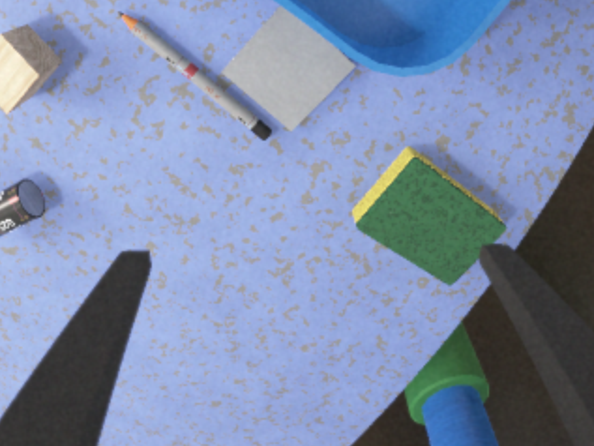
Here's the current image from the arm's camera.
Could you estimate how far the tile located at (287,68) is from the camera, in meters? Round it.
0.31 m or so.
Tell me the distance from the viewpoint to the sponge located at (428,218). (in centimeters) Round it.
Maybe 35 cm.
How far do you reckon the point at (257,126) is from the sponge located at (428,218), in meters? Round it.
It comes to 0.14 m.
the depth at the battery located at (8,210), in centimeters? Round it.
Maybe 33 cm.
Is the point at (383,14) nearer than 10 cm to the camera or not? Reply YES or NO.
NO
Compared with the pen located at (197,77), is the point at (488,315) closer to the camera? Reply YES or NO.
NO
